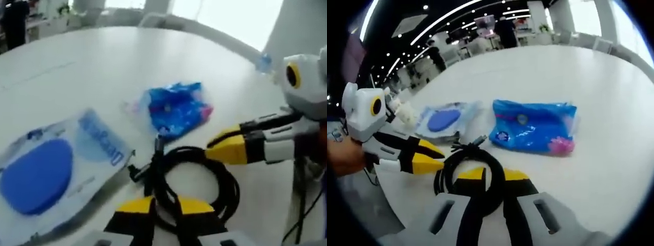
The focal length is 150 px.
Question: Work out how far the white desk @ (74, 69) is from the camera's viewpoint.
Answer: ~292 millimetres

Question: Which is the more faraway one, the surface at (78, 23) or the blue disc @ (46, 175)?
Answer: the surface at (78, 23)

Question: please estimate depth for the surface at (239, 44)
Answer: ~1715 millimetres

